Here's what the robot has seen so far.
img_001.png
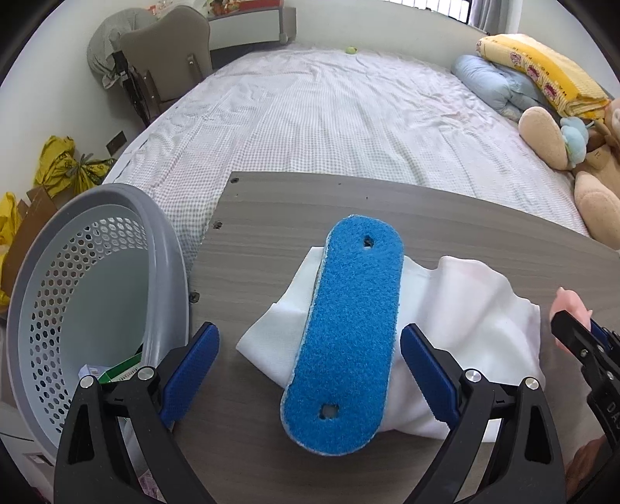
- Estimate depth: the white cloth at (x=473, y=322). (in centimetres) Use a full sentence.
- The white cloth at (x=473, y=322) is at a depth of 11 centimeters.
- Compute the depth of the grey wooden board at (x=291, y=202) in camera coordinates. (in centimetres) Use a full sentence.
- Looking through the camera, the grey wooden board at (x=291, y=202) is about 18 centimeters away.
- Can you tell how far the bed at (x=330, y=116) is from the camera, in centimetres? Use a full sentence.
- The estimated depth of the bed at (x=330, y=116) from the camera is 43 centimeters.
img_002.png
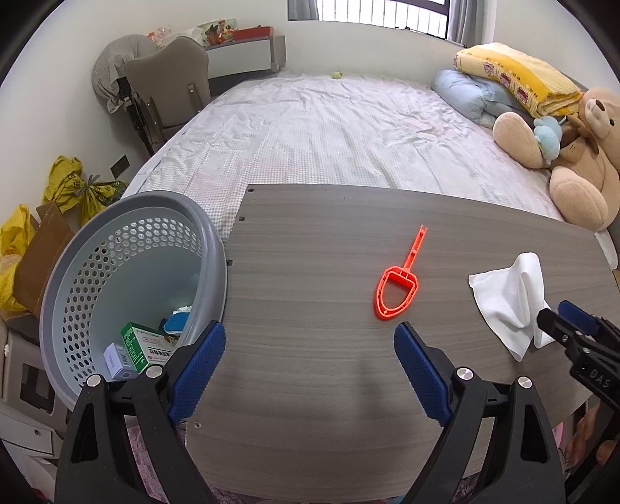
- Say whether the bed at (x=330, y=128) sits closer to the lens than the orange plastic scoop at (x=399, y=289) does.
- no
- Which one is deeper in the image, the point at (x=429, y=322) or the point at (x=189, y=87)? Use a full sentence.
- Between the point at (x=189, y=87) and the point at (x=429, y=322), the object deeper in the scene is the point at (x=189, y=87).
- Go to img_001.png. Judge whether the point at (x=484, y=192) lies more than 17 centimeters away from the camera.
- yes
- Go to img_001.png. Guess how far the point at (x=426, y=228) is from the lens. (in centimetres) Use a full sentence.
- The camera's distance to the point at (x=426, y=228) comes out to 16 centimeters.
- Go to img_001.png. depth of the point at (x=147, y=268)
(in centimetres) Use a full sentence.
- The camera depth at the point at (x=147, y=268) is 25 centimeters.
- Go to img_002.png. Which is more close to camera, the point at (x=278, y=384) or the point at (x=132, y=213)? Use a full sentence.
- Between the point at (x=278, y=384) and the point at (x=132, y=213), the one that comes first in depth is the point at (x=278, y=384).
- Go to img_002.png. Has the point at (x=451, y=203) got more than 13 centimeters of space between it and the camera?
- yes
